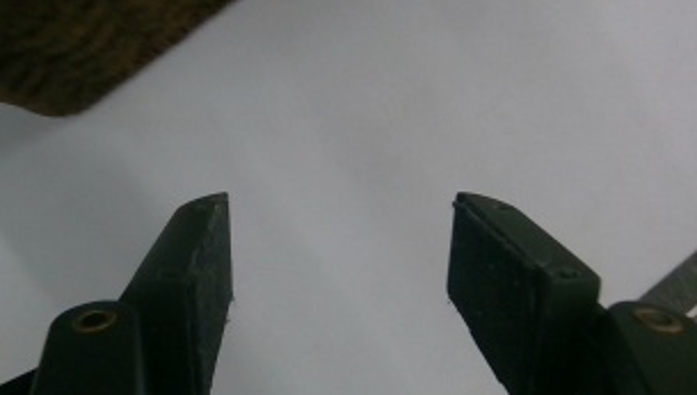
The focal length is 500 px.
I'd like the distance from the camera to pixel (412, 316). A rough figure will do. 21 cm
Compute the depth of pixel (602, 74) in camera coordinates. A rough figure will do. 22 cm
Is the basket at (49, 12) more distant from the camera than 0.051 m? yes
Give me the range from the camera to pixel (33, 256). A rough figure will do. 17 cm
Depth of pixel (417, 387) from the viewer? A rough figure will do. 21 cm
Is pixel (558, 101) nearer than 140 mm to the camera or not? no
